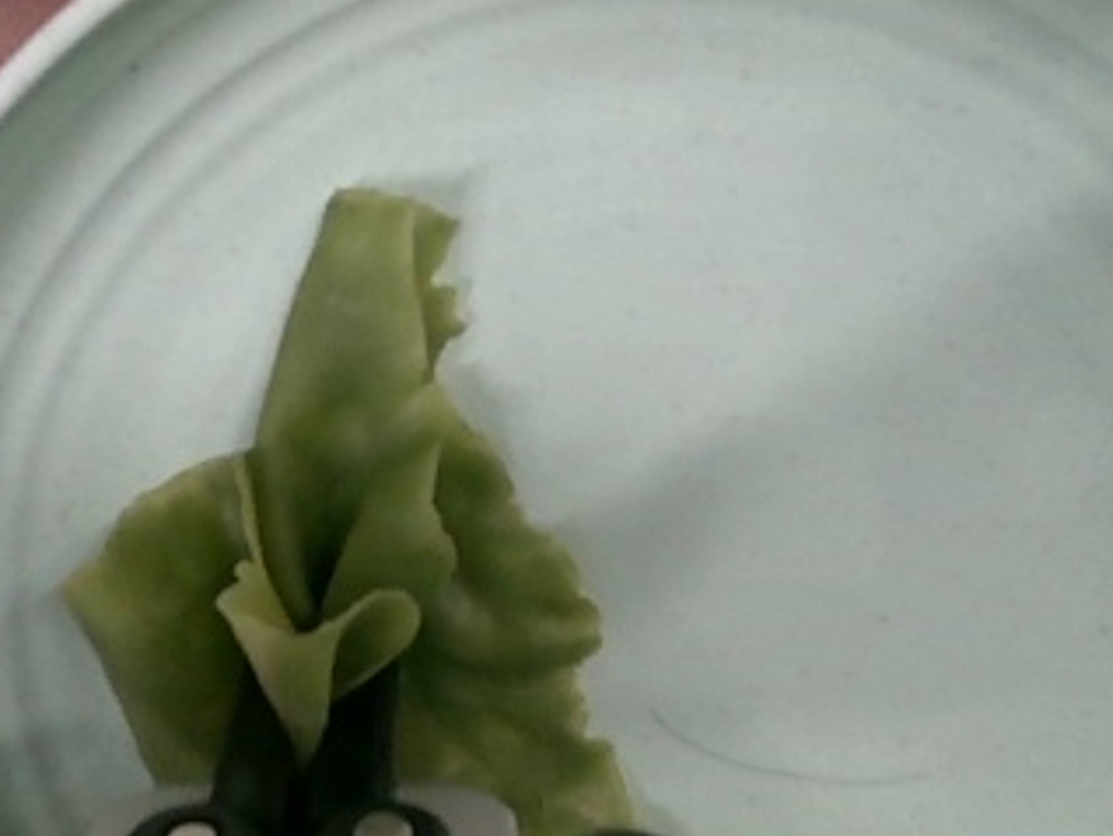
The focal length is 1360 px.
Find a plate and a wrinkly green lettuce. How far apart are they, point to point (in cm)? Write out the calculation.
Plate: pixel (988, 281), depth ≈ 15.1 cm
Wrinkly green lettuce: pixel (320, 554), depth ≈ 15.1 cm
Difference in the image plane ≈ 8.1 cm
Depth difference = 15.1 - 15.1 = 0.0 cm
Distance = sqrt(difference in the image plane^2 + depth difference^2) = sqrt(8.1^2 + 0.0^2) = 8.1 cm
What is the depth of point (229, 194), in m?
0.152
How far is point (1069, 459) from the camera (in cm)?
15.3
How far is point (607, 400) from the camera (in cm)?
15.7
